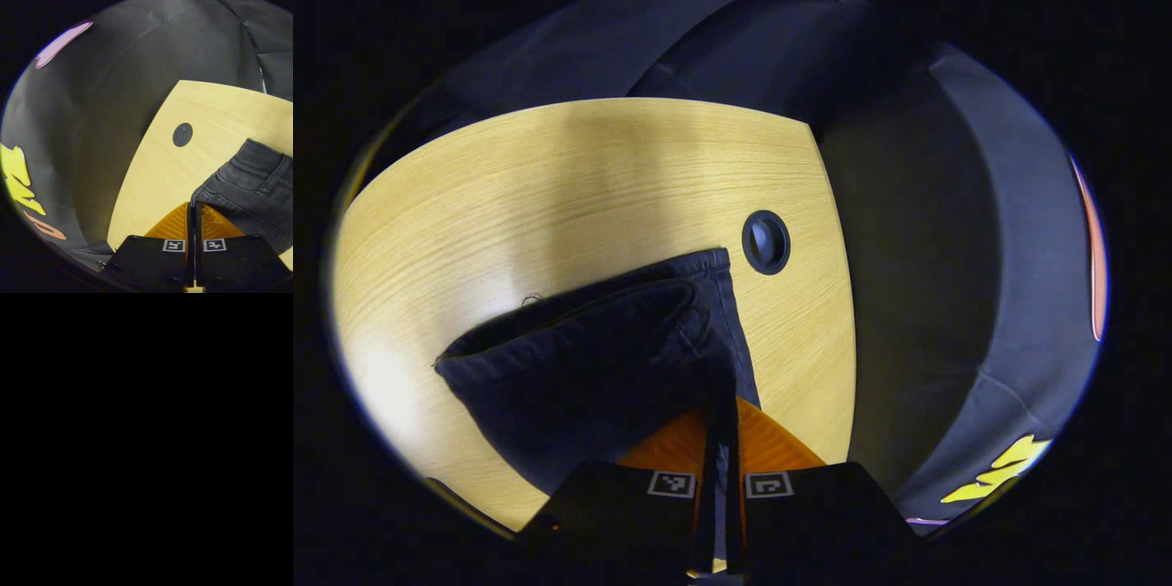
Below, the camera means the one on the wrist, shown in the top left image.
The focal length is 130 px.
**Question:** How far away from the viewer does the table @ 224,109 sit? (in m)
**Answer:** 0.192 m

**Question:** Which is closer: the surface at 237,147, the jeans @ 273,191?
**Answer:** The jeans @ 273,191

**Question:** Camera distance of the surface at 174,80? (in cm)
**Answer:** 33.3 cm

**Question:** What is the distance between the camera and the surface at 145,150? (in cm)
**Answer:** 37.6 cm

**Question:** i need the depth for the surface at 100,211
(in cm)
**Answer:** 48.0 cm

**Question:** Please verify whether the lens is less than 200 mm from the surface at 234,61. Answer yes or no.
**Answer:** No

